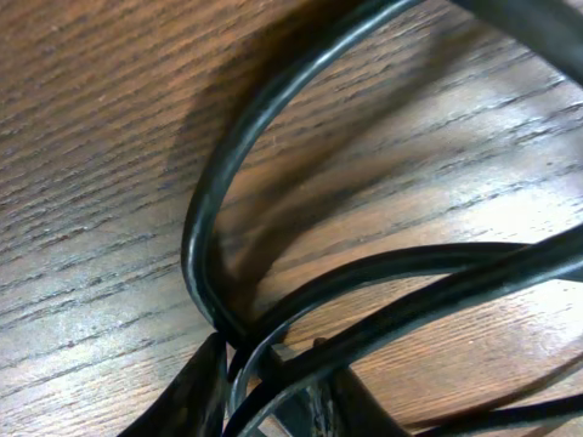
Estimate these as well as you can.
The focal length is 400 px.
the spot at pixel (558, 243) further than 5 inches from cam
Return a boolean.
false
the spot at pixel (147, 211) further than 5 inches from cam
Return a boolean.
false
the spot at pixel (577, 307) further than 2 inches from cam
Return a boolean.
true
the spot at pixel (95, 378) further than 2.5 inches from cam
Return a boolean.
true
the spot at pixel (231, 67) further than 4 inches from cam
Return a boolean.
false
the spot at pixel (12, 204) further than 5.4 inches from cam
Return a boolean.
false
